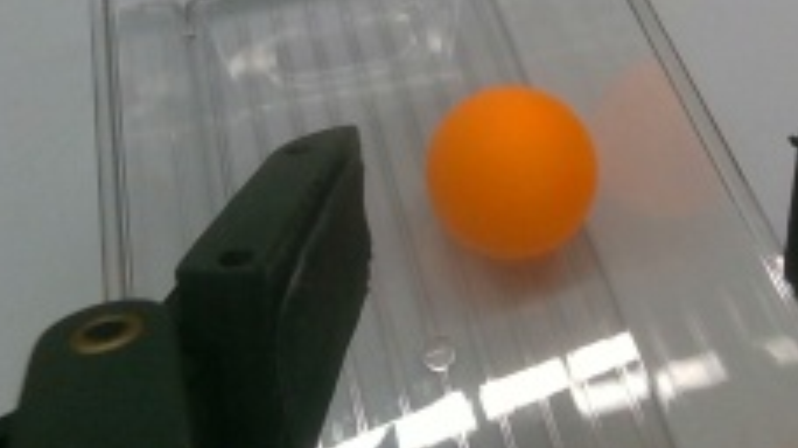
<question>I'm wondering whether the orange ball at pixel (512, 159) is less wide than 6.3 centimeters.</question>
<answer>yes</answer>
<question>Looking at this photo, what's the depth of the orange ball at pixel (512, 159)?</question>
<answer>16.3 centimeters</answer>
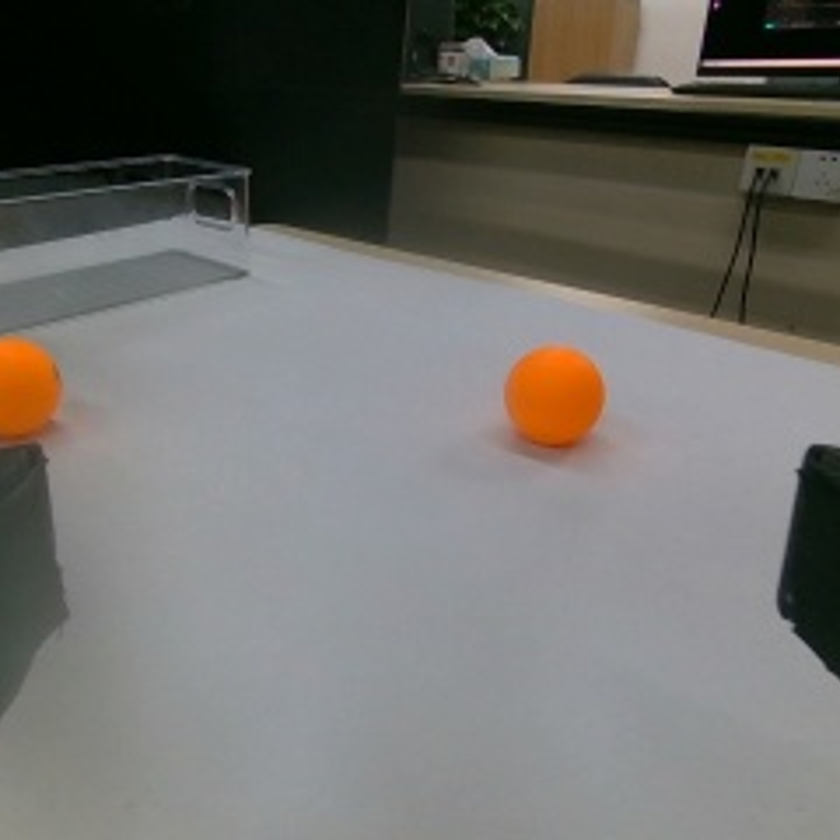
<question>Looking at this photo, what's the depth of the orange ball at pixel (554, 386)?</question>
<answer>29.4 centimeters</answer>
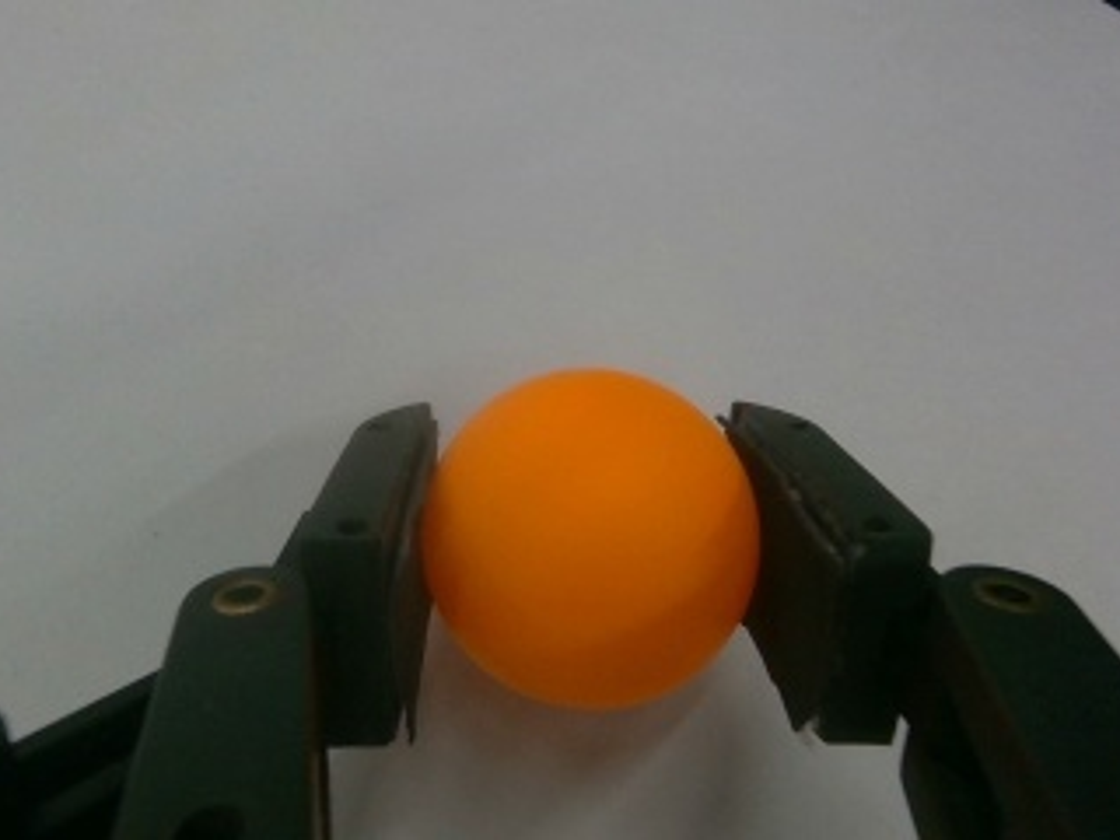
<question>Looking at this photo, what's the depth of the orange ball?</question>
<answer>6.6 centimeters</answer>
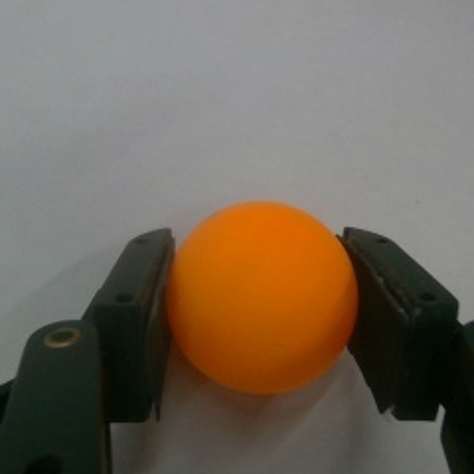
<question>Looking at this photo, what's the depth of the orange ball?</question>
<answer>6.8 centimeters</answer>
